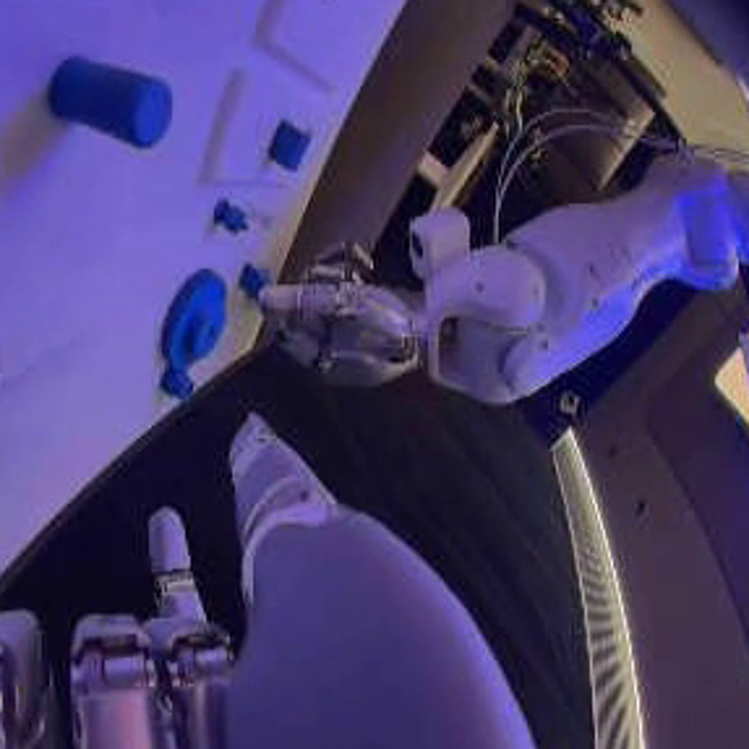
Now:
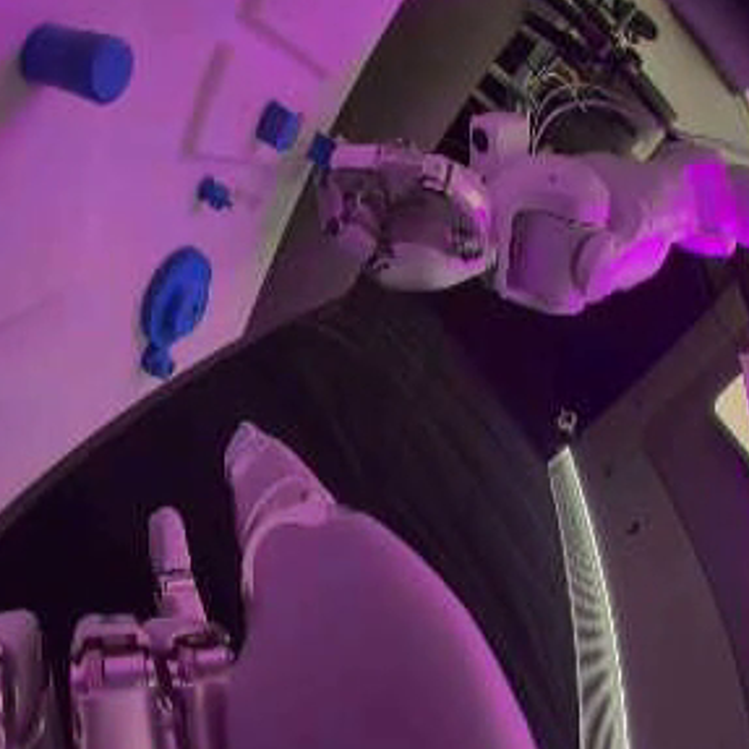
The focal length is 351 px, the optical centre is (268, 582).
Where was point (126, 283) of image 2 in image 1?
[148, 310]
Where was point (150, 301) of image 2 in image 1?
[170, 325]
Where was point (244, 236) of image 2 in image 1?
[256, 255]
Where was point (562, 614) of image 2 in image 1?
[572, 599]
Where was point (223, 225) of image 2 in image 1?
[237, 246]
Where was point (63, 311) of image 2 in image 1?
[91, 344]
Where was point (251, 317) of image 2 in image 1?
[261, 330]
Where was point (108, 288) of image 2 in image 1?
[132, 317]
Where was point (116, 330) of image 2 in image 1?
[138, 356]
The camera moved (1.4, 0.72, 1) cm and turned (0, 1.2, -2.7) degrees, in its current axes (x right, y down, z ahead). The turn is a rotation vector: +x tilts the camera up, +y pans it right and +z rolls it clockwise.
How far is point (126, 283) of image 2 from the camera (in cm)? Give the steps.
In image 1: (148, 310)
Lens distortion: too large to triangulate
Depth by eye ≈ 16.6 cm
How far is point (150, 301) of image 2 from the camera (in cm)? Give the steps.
In image 1: (170, 325)
Lens distortion: too large to triangulate
Depth by eye ≈ 18.7 cm
